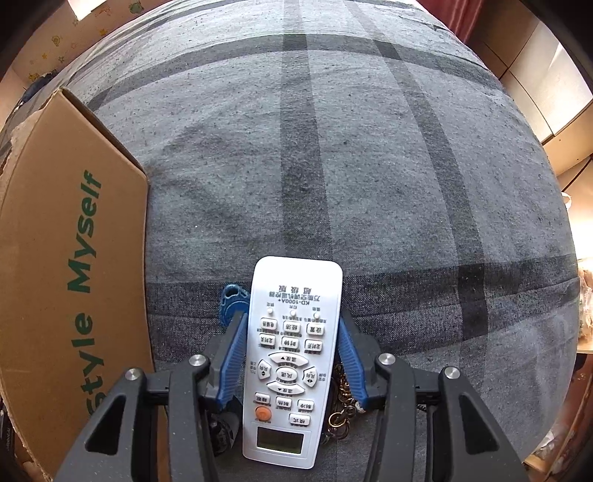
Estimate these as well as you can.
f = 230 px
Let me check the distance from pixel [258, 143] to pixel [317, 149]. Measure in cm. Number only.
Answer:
4.3
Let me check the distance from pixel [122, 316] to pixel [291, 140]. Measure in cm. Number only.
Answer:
16.2
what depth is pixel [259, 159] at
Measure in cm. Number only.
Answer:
14.7
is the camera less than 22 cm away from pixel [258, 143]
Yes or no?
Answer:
yes
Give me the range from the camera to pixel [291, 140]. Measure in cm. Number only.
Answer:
14.9
